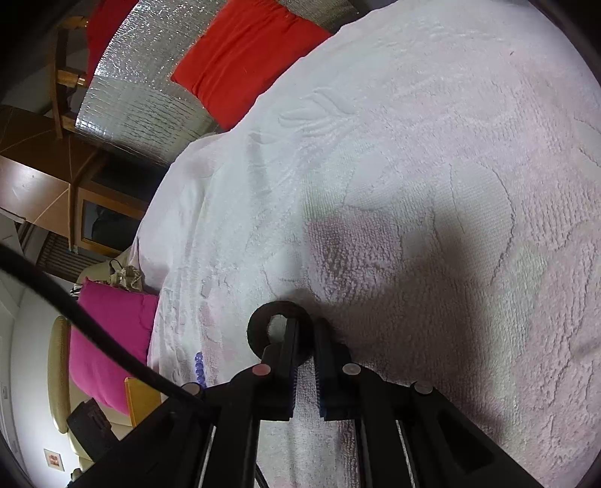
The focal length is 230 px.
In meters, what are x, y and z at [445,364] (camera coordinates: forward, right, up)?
(0.072, 0.055, -0.039)

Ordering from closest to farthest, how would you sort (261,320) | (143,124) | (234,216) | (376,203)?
(376,203)
(261,320)
(234,216)
(143,124)

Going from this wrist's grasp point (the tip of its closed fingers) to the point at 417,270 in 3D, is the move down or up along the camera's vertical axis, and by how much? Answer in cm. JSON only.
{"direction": "up", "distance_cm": 3.4}

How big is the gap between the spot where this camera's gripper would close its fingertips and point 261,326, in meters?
0.026

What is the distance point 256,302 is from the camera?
0.159m

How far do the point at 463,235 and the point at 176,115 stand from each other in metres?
0.951

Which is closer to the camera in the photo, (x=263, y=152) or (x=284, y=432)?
(x=284, y=432)

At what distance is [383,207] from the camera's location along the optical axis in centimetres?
10.8

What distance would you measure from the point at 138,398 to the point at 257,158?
1.301 ft

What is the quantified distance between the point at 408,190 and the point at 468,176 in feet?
0.105

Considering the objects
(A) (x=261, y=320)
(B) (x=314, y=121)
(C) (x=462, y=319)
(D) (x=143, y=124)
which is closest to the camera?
(C) (x=462, y=319)

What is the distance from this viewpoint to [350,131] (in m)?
0.139

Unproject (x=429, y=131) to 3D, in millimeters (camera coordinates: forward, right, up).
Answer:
(98, 69, 73)

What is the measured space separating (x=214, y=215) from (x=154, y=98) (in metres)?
0.720

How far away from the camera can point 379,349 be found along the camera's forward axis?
9.2cm

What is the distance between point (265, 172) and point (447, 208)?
17.8 cm

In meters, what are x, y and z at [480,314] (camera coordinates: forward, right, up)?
(0.068, 0.067, -0.019)

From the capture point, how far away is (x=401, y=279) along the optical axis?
9.4 cm

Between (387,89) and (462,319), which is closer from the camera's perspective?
(462,319)

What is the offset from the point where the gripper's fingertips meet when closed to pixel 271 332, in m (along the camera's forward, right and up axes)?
(0.002, -0.020, -0.004)

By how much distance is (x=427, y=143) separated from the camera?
0.098 m

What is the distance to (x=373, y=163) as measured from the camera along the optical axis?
11.9 centimetres

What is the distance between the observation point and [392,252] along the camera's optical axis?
10.0 cm

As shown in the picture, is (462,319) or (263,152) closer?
(462,319)

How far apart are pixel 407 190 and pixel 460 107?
0.068m

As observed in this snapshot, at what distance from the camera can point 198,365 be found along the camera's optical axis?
22.1 cm

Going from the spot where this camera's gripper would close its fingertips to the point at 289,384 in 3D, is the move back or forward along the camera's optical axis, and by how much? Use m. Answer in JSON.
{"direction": "back", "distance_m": 0.057}
